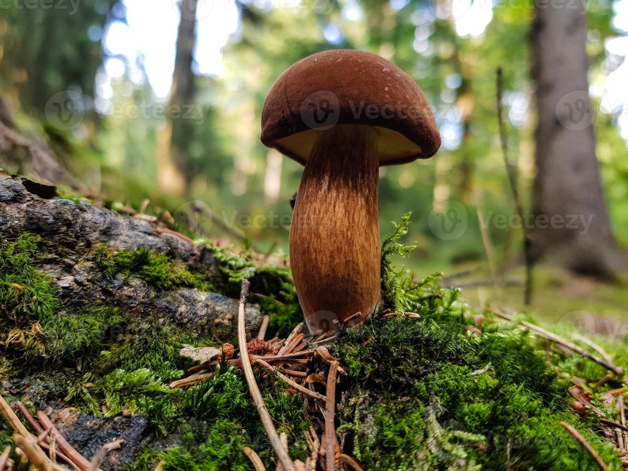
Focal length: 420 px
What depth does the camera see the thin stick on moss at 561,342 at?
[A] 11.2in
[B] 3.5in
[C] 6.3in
[C] 6.3in

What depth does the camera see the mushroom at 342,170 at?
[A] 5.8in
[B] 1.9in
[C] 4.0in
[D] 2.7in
[A] 5.8in

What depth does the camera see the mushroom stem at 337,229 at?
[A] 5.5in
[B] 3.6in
[A] 5.5in

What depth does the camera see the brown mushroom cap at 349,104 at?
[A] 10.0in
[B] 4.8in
[B] 4.8in

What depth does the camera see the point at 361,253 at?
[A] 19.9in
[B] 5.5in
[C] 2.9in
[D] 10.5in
[B] 5.5in

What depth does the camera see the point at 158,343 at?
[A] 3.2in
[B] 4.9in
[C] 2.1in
[B] 4.9in

